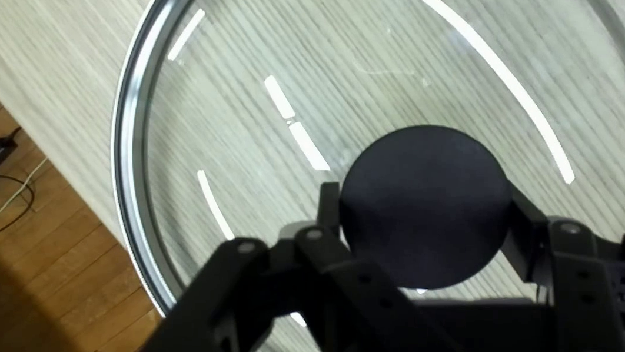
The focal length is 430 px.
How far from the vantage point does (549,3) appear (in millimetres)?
198

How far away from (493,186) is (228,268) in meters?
0.090

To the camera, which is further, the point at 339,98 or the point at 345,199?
the point at 339,98

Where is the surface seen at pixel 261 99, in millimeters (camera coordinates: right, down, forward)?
(-26, -40, 223)

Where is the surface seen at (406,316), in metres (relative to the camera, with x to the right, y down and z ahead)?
(0.018, 0.027, 0.081)

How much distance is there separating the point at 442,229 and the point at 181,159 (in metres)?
0.148

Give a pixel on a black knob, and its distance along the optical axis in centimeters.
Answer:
(421, 187), 14.4 centimeters

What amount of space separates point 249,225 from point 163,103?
0.259 ft

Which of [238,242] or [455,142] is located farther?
[455,142]

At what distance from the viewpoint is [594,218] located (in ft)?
0.704

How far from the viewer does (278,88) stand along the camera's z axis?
8.71 inches

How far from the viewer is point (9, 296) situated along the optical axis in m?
1.116

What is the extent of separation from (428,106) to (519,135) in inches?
1.90

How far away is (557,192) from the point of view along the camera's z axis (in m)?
0.214

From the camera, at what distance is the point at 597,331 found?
0.244 ft

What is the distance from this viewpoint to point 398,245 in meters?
0.147

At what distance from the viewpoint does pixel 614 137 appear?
0.206m
